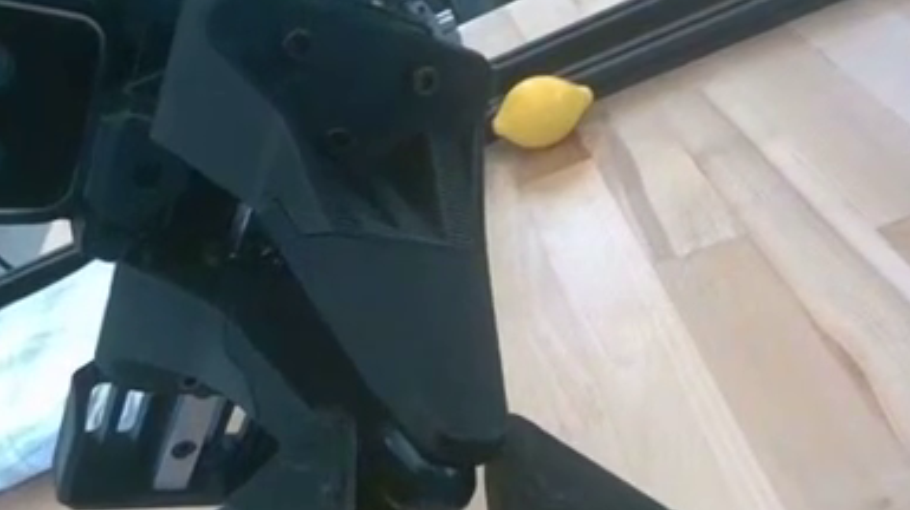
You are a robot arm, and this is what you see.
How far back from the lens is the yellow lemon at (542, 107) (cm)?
46.3
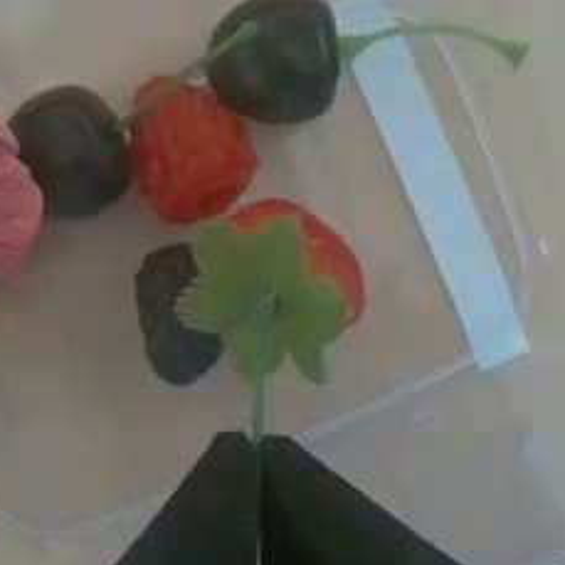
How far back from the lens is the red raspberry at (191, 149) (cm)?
14.1
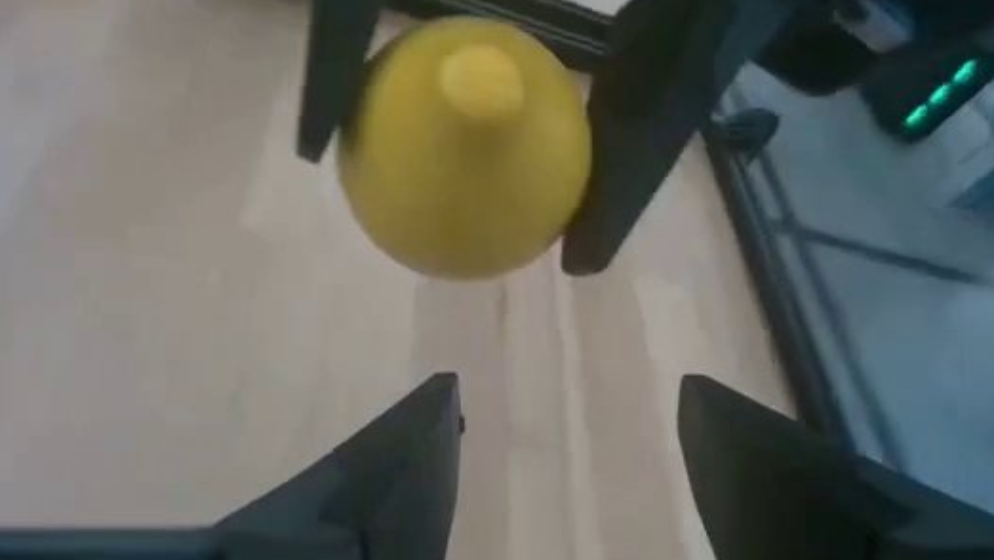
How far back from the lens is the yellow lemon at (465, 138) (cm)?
7.7
